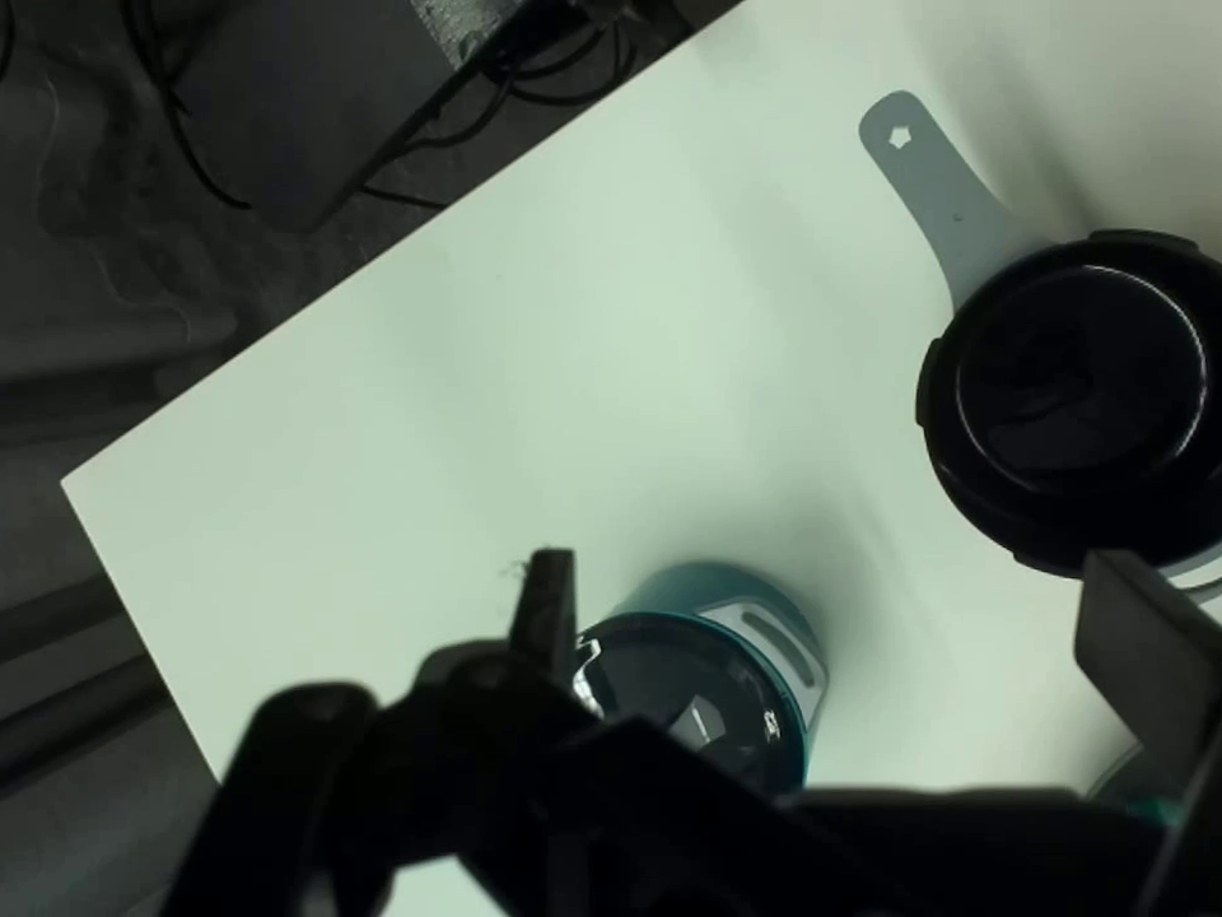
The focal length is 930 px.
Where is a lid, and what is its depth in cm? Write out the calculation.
Location: (1111, 403)
Edges: (1022, 259), (1202, 552)
Apparent span = √((1202 − 1022)² + (552 − 259)²) = 344 px
Real span ≈ 11.0 cm
Depth = focal length × real span / apparent span = 930 × 11.0 / 344 = 29.7 cm
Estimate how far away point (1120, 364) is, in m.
0.297
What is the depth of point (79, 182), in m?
1.332
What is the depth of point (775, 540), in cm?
44.2
